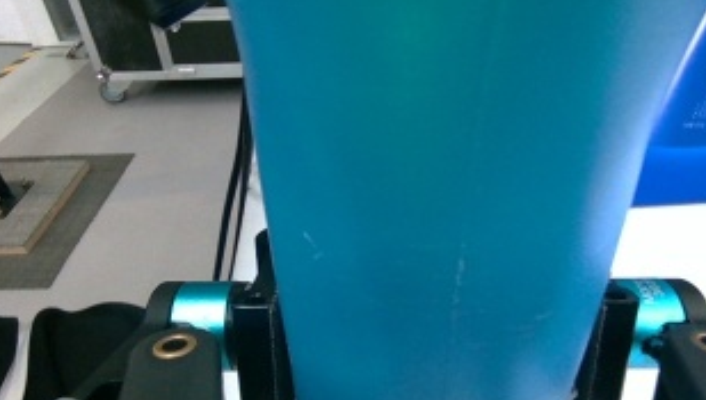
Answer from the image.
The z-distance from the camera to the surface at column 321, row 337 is 6.4 cm.
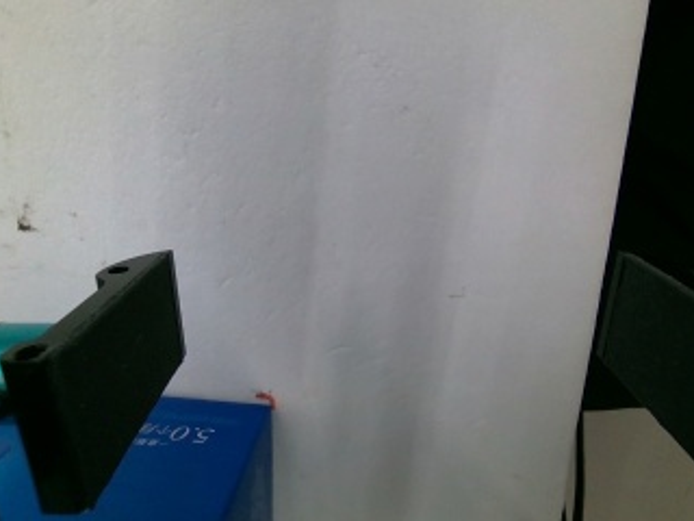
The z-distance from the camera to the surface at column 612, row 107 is 18.7 cm.
